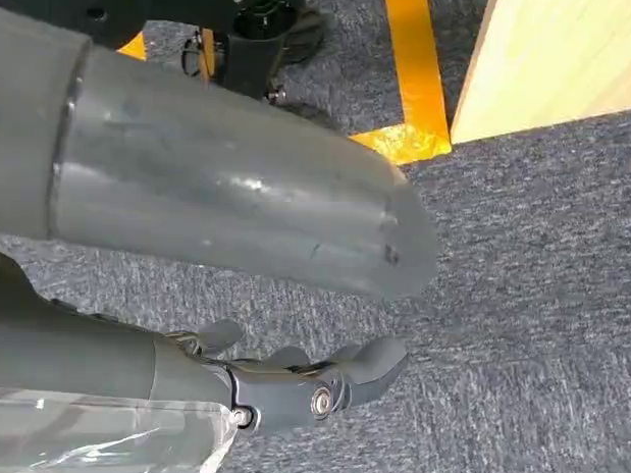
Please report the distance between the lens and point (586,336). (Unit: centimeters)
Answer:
62.4 centimeters.
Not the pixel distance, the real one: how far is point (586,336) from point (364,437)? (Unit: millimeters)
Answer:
344 millimeters.
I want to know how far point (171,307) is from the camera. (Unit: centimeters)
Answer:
73.9 centimeters.
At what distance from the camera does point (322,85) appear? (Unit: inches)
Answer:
28.5 inches.
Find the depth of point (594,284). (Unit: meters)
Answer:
0.628 meters.
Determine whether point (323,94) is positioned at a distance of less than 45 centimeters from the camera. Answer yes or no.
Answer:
No.
